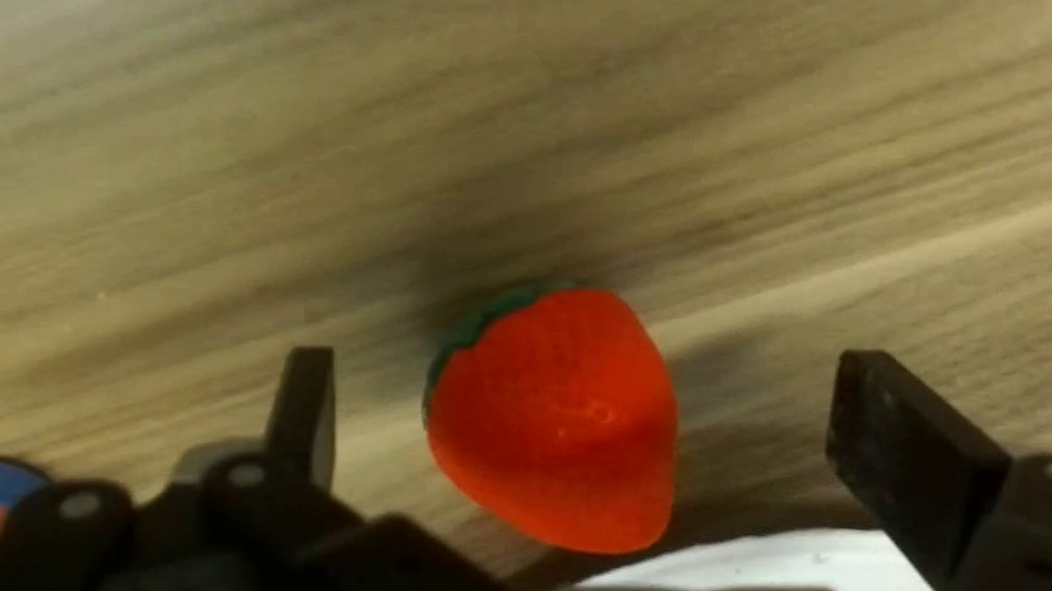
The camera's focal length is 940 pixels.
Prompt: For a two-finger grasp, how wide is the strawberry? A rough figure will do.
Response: 4 centimetres

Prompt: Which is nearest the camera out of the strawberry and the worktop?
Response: The strawberry

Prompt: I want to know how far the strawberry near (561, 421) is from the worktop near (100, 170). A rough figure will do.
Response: 10 centimetres

